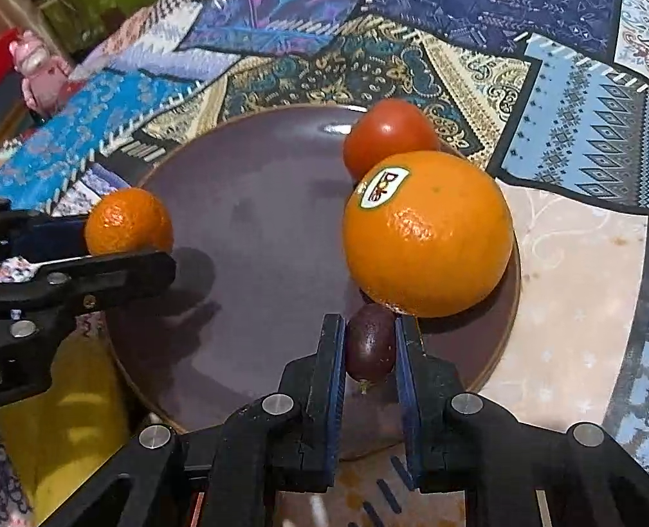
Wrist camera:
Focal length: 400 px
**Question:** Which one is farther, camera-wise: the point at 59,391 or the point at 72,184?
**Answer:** The point at 72,184.

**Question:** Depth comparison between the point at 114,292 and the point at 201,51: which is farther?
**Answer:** The point at 201,51.

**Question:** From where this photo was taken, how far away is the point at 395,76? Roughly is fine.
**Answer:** 24 cm.

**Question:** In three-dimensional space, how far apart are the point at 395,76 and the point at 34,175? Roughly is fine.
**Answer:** 30 cm.

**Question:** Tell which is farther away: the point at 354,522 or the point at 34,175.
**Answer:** The point at 34,175.

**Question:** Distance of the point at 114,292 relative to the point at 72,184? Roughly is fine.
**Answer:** 18 cm.

